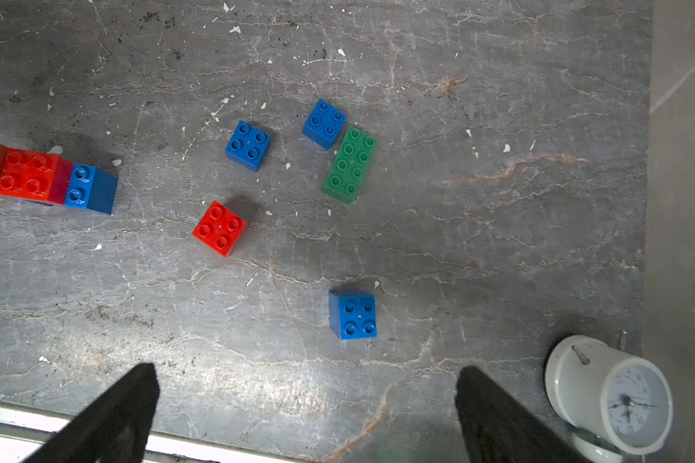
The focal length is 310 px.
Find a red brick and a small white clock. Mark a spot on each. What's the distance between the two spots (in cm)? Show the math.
Red brick: at (219, 228), depth ≈ 24.9 cm
Small white clock: at (610, 399), depth ≈ 26.6 cm
Offset across the image ≈ 36.2 cm
Depth offset = 26.6 - 24.9 = 1.7 cm
Straight-line distance = √(offset across the image² + depth offset²) = √(36.2² + 1.7²) = 36.2 cm
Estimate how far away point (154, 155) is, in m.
0.286
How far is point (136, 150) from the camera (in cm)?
28.4
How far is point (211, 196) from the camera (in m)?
0.288
